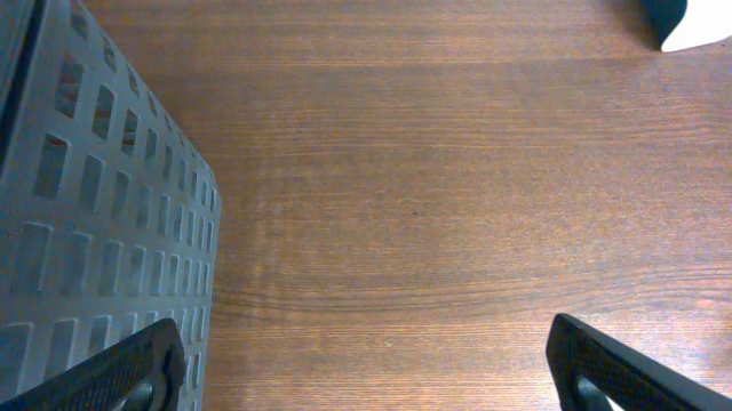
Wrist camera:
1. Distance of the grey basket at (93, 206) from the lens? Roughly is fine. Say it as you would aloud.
Seventeen centimetres.
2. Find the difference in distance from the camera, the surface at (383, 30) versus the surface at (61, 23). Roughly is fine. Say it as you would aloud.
Twenty-nine centimetres.
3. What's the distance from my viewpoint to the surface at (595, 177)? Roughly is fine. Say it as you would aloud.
Thirty-eight centimetres.
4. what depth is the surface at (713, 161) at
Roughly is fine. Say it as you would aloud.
Thirty-eight centimetres.
